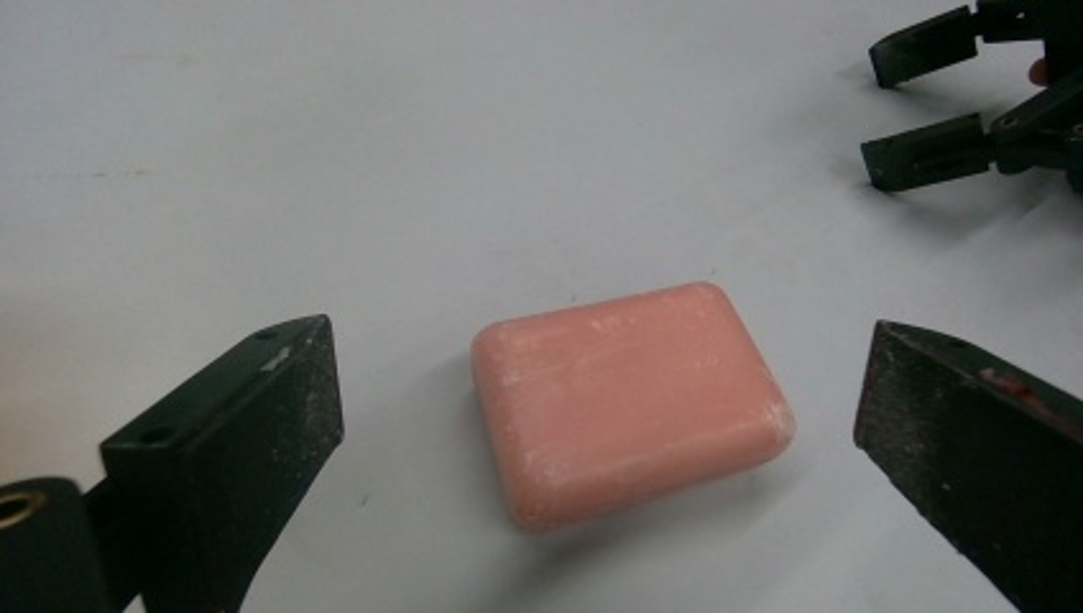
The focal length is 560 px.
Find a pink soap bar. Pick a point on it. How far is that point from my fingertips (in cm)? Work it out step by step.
Where the fingertips would meet: at (589, 343), depth ≈ 11.4 cm
Pink soap bar: at (634, 402), depth ≈ 13.9 cm
Forward = object depth - fingertip depth = 13.9 - 11.4 = 2.5 cm
Right of the fingertips ≈ 1.4 cm
Down from the fingertips ≈ 1.6 cm
Straight-line distance = sqrt(forward^2 + right^2 + down^2) = sqrt(2.5^2 + 1.4^2 + 1.6^2) = 3.3 cm
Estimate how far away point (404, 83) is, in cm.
24.6
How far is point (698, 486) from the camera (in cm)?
15.8
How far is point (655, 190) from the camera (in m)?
0.223
